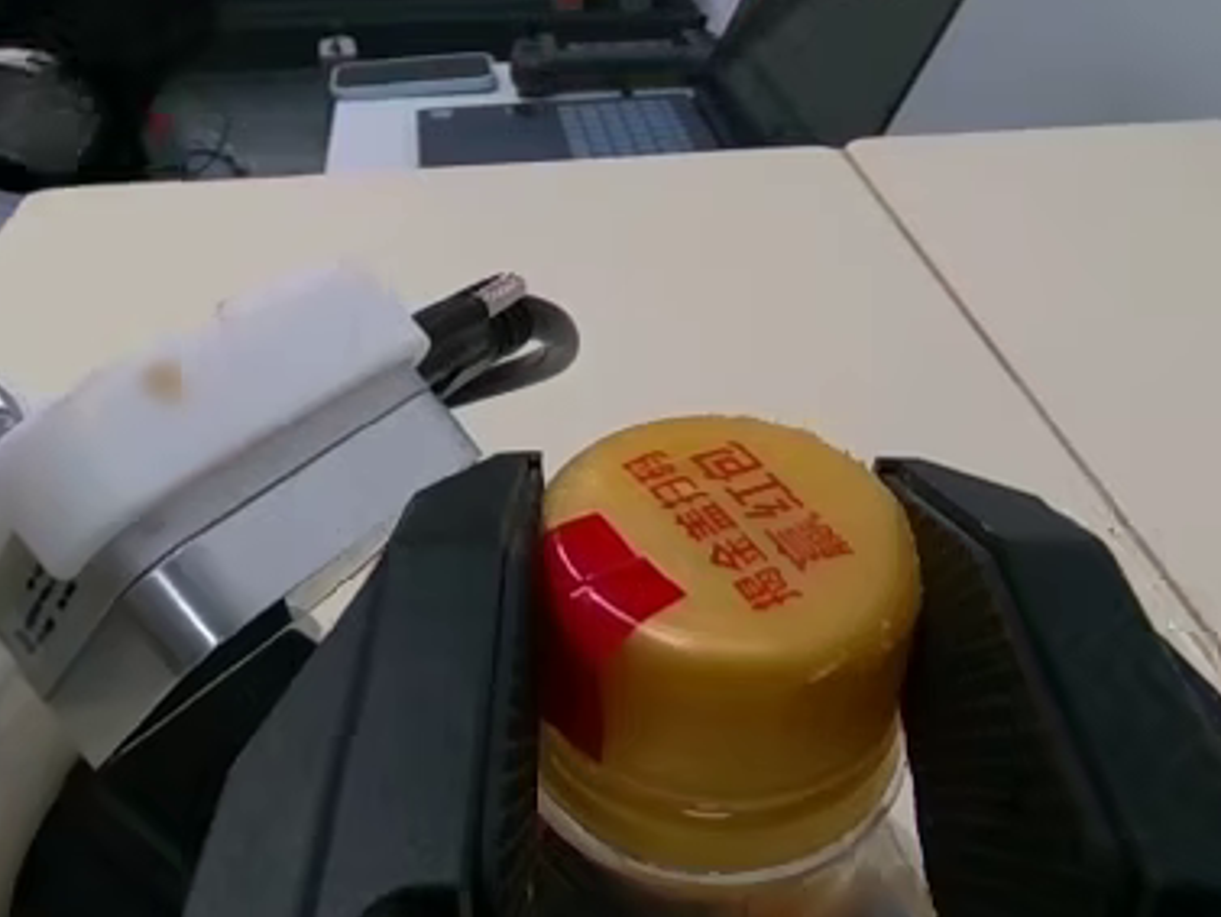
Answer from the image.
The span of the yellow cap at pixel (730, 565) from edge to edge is 2 centimeters.
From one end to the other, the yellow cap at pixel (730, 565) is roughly 3 centimeters.
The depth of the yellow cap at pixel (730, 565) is 8 centimeters.
